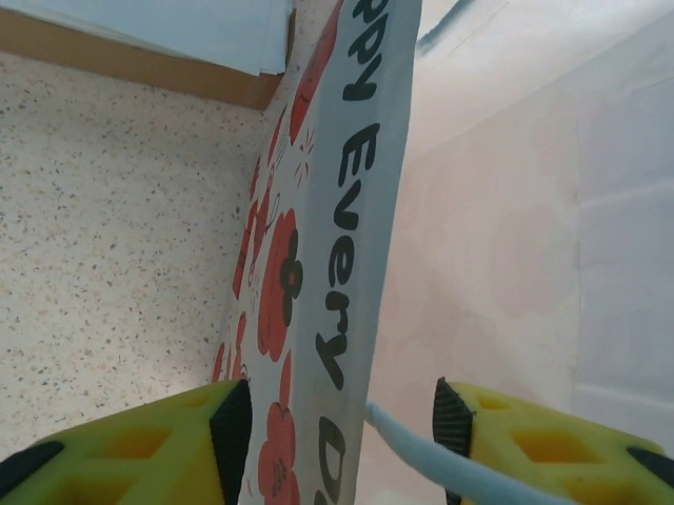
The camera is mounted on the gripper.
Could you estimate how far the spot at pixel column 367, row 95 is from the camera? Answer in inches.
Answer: 4.0 in.
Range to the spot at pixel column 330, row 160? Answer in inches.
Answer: Approximately 4.5 in.
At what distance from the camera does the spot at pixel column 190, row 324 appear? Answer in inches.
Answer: I'd say 12.2 in.
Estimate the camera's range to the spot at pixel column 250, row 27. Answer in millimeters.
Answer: Close to 287 mm.
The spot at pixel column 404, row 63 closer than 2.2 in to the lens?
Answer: no
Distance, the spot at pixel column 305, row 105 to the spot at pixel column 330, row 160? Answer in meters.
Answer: Looks like 0.050 m.
